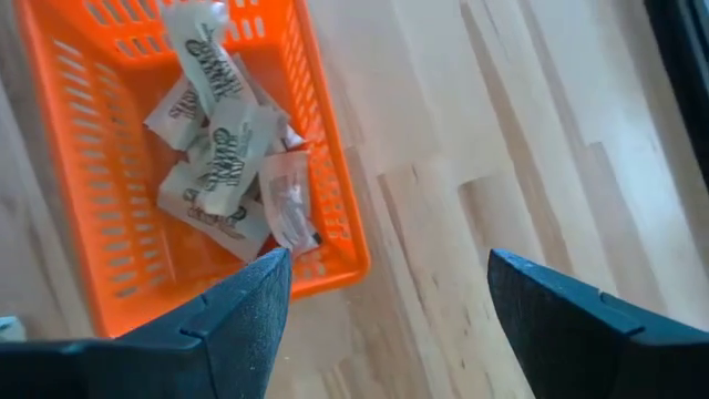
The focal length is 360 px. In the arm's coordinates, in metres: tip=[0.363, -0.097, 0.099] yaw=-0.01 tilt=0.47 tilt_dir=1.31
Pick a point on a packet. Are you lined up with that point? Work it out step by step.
Packet: at (284, 184)
Spot straight below the gripper: (368, 253)
Offset right in the image ≈ -0.040 m
Offset up in the image ≈ 0.035 m
Image right, in the arm's axes = (cos(yaw), sin(yaw)) = (cos(-0.01), sin(-0.01)) = (1.000, -0.010)
Image up, in the arm's axes = (-sin(yaw), cos(yaw)) = (0.010, 1.000)
Move = offset right * image right + offset up * image up = -0.040 * (1.000, -0.010) + 0.035 * (0.010, 1.000) = (-0.040, 0.035) m
New position = tip + move = (0.363, -0.097) + (-0.040, 0.035) = (0.323, -0.062) m
Length of the move = sqrt((-0.040)^2 + 0.035^2) = 0.053 m
Lined up (within 0.02 m)? 0.053 >= 0.02, so no
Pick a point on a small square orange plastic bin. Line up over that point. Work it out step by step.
Small square orange plastic bin: at (102, 55)
Spot straight below the gripper: (368, 253)
Offset right in the image ≈ -0.132 m
Offset up in the image ≈ 0.098 m
Image right, in the arm's axes = (cos(yaw), sin(yaw)) = (cos(-0.01), sin(-0.01)) = (1.000, -0.010)
Image up, in the arm's axes = (-sin(yaw), cos(yaw)) = (0.010, 1.000)
Move = offset right * image right + offset up * image up = -0.132 * (1.000, -0.010) + 0.098 * (0.010, 1.000) = (-0.131, 0.099) m
New position = tip + move = (0.363, -0.097) + (-0.131, 0.099) = (0.232, 0.002) m
Length of the move = sqrt((-0.131)^2 + 0.099^2) = 0.164 m
Lined up to begin with (within 0.02 m)? 0.164 >= 0.02, so no
